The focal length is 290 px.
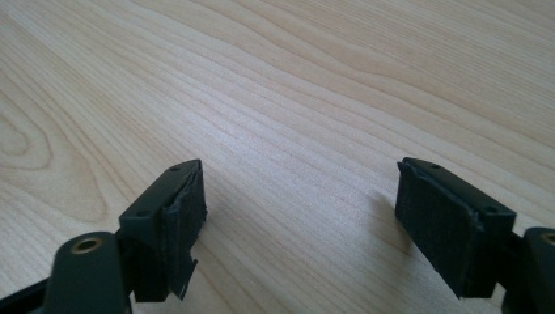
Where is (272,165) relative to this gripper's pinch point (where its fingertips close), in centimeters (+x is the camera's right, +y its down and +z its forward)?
(-1.0, -0.3, 0.3)

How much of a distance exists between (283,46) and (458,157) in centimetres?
9.9

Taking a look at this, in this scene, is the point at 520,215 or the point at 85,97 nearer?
the point at 520,215

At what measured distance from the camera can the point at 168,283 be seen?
6.5cm

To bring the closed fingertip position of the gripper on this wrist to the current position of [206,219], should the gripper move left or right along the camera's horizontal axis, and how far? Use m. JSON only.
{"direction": "left", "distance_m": 0.035}

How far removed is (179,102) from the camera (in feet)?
0.43

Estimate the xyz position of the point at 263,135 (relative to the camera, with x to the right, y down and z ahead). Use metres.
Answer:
(-0.006, -0.009, 0.123)

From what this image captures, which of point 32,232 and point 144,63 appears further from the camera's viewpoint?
point 144,63

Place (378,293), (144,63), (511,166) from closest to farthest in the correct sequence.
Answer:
1. (378,293)
2. (511,166)
3. (144,63)

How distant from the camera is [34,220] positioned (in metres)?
0.10

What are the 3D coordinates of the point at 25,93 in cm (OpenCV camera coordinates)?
(-12.0, -3.0, 13.5)

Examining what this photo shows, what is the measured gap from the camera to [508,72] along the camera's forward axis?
0.469 ft

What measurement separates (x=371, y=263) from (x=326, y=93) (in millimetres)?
77

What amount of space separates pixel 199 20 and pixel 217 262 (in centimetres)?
13.5

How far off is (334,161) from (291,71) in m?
0.05

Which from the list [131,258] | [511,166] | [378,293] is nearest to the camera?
[131,258]

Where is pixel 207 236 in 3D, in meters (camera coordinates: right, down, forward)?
(-0.025, 0.028, 0.101)

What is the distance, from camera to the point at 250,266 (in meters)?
0.10

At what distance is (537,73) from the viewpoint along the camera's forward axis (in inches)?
5.60

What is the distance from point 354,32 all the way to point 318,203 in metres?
0.10

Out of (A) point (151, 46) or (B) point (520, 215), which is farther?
(A) point (151, 46)

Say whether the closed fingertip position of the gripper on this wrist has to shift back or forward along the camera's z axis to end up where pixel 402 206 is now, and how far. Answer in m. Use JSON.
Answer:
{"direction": "back", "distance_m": 0.017}

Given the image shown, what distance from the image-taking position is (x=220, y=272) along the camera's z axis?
0.313 ft

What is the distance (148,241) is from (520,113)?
160mm

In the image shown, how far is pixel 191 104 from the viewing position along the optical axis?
0.432 ft

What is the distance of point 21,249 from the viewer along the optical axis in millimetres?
99

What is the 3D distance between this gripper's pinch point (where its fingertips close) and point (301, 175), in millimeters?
2
